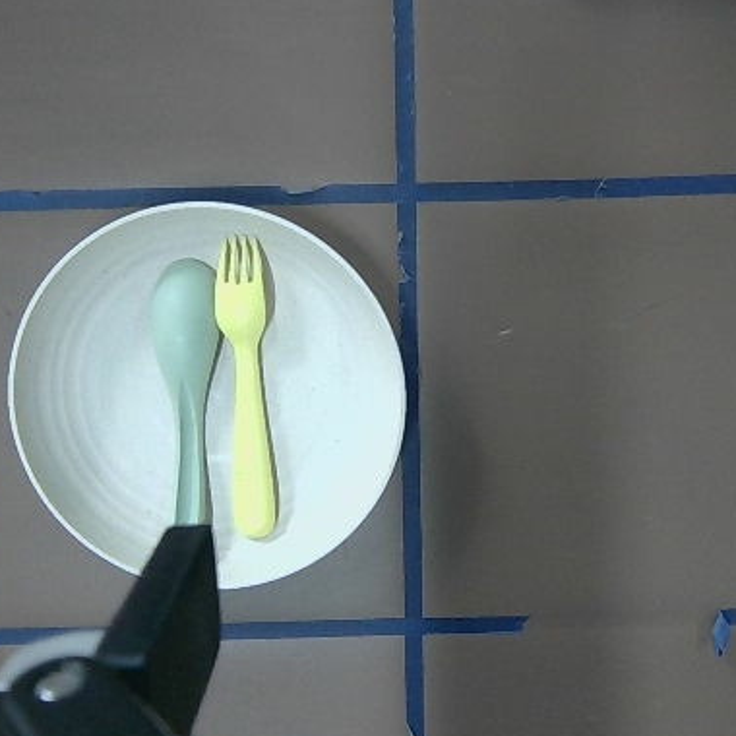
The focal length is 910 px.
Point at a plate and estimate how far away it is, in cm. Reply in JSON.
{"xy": [92, 423], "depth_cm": 47.4}
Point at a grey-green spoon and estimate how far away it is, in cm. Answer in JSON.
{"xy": [183, 303], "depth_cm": 45.4}
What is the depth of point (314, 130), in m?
0.458
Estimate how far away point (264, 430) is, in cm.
46.9
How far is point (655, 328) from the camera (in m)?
0.474
